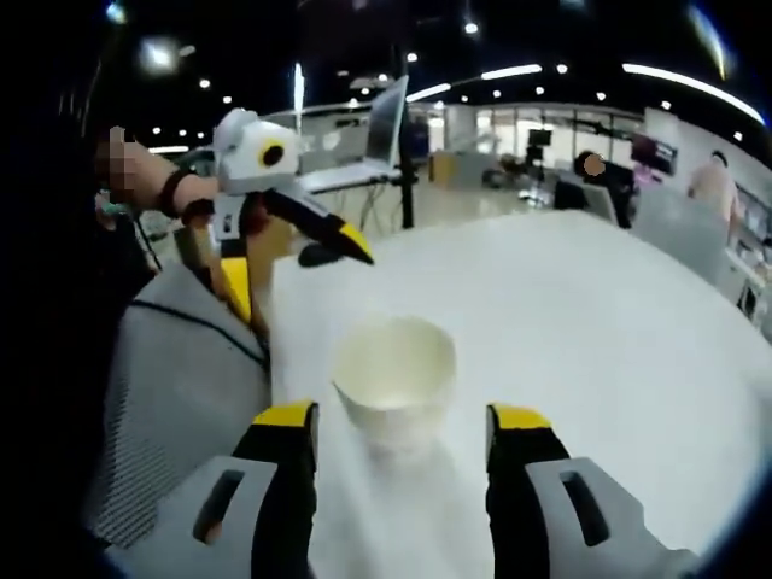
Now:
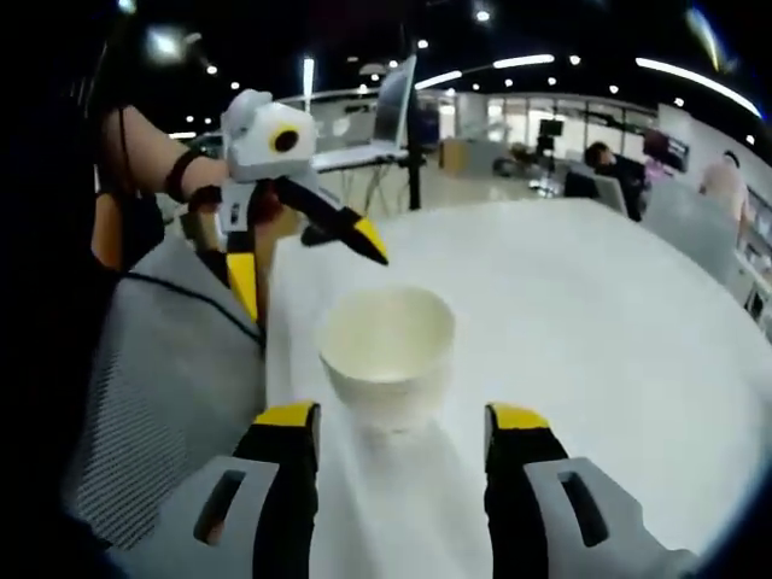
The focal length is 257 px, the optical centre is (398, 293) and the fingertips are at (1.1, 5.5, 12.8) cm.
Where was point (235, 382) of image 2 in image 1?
[241, 403]
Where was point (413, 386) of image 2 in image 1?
[419, 412]
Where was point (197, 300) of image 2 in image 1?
[200, 326]
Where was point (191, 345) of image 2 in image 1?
[198, 370]
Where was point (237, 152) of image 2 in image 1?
[227, 167]
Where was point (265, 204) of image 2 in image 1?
[256, 217]
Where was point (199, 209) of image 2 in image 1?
[192, 221]
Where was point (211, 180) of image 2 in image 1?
[203, 194]
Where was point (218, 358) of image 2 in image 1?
[224, 381]
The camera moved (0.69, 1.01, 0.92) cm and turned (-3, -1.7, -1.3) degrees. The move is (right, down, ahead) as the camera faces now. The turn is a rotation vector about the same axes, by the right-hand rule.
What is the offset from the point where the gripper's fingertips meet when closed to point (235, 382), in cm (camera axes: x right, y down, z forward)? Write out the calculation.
Match in image 1: (241, 403)
Lens distortion: too large to triangulate
Estimated depth ≈ 20.0 cm
Right of the camera ≈ -15.7 cm
Down from the camera ≈ 8.6 cm
Offset = (right, down, depth) - fingertips = (-15.7, 8.6, 20.0) - (1.1, 5.5, 12.8) = (-16.8, 3.1, 7.2) cm
Would closing now pinch that exact spot? no
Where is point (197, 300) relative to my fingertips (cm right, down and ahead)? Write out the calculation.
Match in image 1: (200, 326)
Lens distortion: too large to triangulate
Estimated depth ≈ 20.4 cm
Right of the camera ≈ -20.7 cm
Down from the camera ≈ 0.8 cm
Offset = (right, down, depth) - fingertips = (-20.7, 0.8, 20.4) - (1.1, 5.5, 12.8) = (-21.8, -4.7, 7.6) cm
Would closing now pinch that exact spot? no
